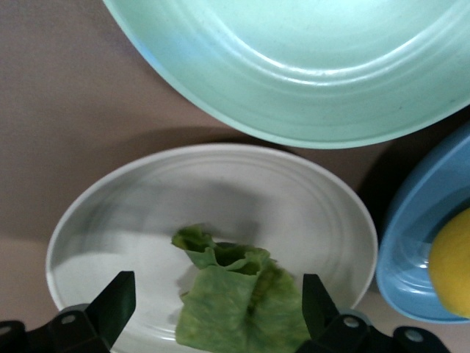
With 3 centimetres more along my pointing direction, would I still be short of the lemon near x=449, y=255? no
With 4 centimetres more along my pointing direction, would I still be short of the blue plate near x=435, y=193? no
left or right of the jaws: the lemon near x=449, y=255 Confirmed: right.
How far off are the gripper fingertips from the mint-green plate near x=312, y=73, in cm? 12.4 centimetres.
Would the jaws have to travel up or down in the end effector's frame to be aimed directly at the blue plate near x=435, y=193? You'd move up.
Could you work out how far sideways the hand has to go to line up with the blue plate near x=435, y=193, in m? Should be 0.135 metres right.
